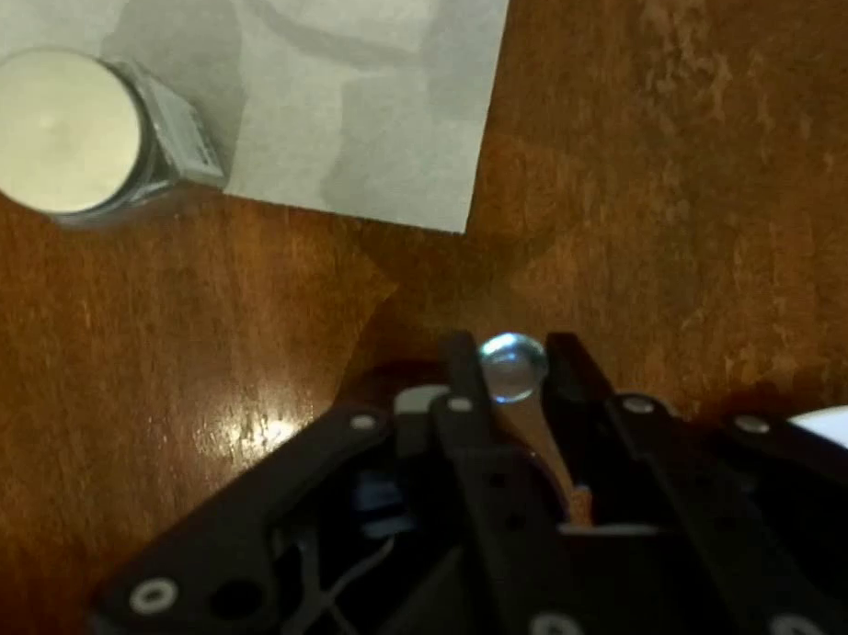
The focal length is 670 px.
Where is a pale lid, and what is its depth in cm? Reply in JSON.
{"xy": [56, 129], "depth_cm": 17.3}
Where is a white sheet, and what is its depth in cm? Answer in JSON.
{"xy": [380, 148], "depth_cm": 28.4}
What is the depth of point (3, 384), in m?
0.29
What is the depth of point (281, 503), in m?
0.10
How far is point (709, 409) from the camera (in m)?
0.31
